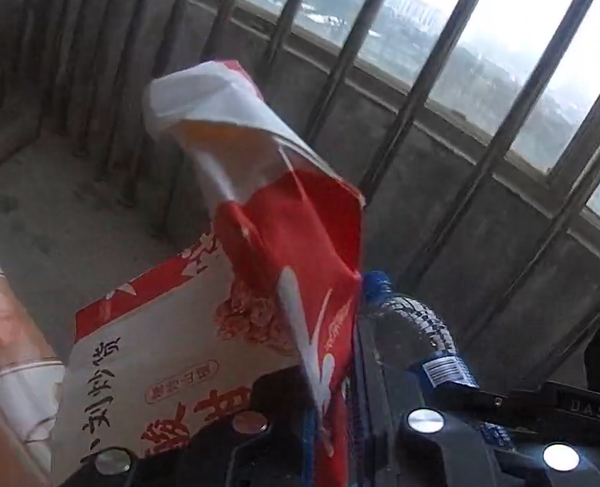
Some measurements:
Q: is the spot at 438,437 nearer to camera compared to the balcony railing @ 540,40
A: yes
Q: The spot at 408,476 or the spot at 323,256: which one is nearer the camera?
A: the spot at 408,476
Q: Ranking the spot at 440,94 and the red-and-white snack bag @ 271,267 by distance from the camera, which comes out farther?
A: the spot at 440,94
Q: is the spot at 43,270 nearer to camera compared to the spot at 442,423
A: no
